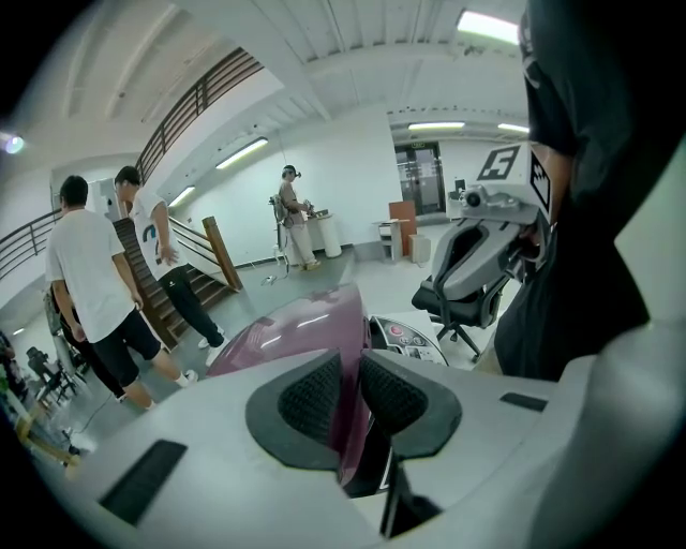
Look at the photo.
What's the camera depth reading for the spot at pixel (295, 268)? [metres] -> Roughly 2.81 meters from the viewpoint.
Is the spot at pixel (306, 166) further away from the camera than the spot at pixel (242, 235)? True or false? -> false
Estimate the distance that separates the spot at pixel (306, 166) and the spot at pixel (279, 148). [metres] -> Just about 0.68 meters.
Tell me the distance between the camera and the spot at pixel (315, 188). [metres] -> Its depth is about 2.77 meters.
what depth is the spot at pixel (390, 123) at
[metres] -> Its depth is about 2.72 meters.
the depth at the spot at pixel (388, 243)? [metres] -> Around 2.65 meters.
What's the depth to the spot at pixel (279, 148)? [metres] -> The depth is 2.49 meters.
